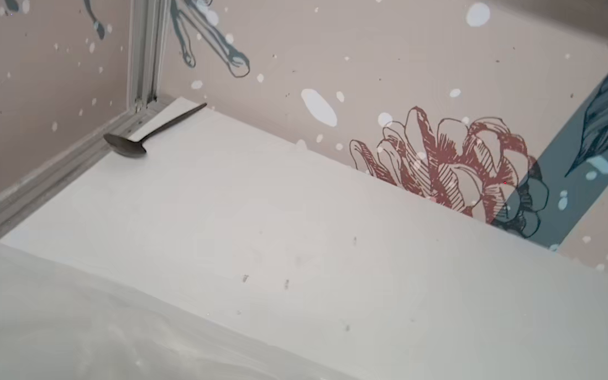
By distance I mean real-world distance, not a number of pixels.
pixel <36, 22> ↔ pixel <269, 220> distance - 309 millimetres
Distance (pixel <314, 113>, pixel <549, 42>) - 266 millimetres
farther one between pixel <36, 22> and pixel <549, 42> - pixel <549, 42>
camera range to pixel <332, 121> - 578 millimetres
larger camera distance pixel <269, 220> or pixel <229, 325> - pixel <269, 220>
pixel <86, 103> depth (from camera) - 458 millimetres
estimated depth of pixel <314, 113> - 575 millimetres
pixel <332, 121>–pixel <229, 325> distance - 359 millimetres
